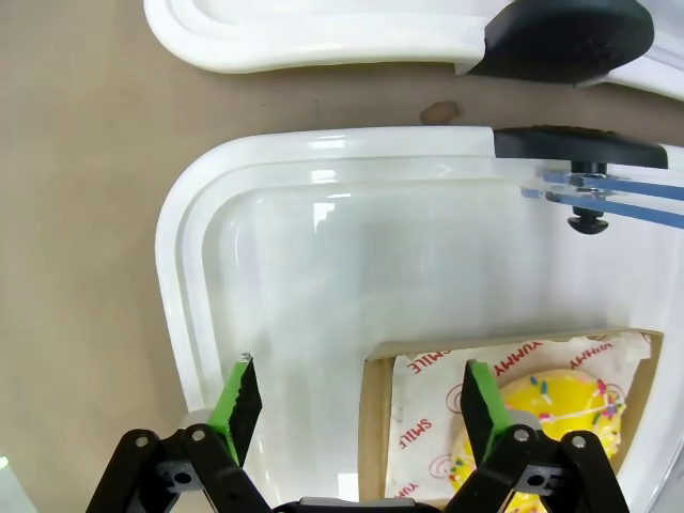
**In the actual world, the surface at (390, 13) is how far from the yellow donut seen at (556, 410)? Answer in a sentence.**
They're about 17.4 cm apart.

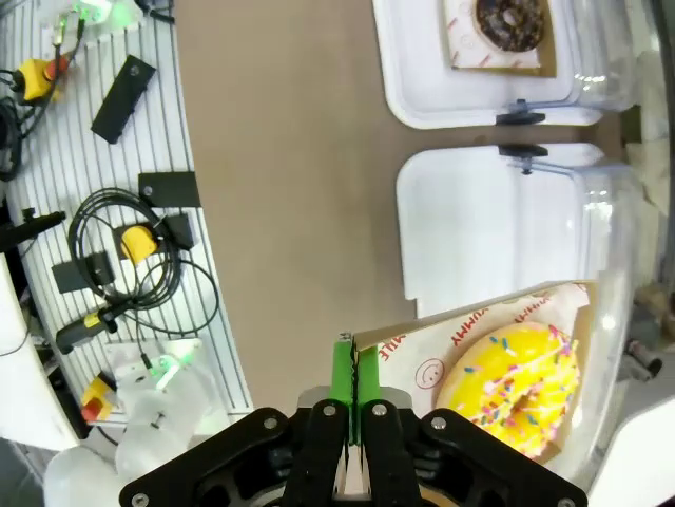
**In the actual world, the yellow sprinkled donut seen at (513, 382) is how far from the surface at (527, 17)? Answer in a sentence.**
They're about 43.1 cm apart.

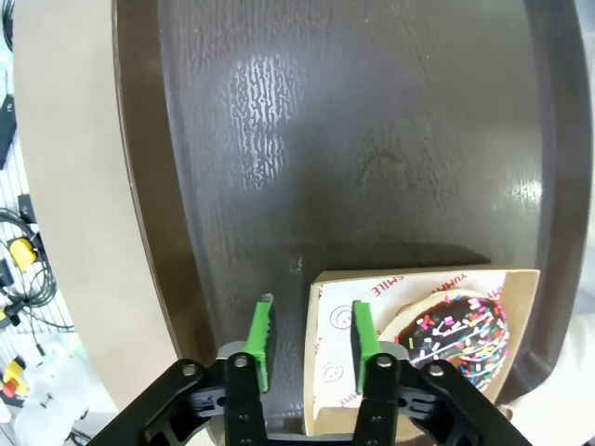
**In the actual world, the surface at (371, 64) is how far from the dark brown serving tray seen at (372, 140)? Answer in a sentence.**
They're about 9.3 cm apart.

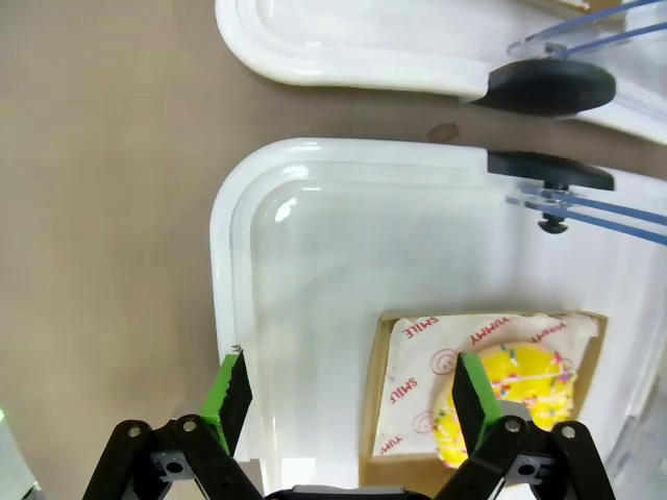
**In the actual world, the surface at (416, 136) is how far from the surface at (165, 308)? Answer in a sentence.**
They're about 17.2 cm apart.

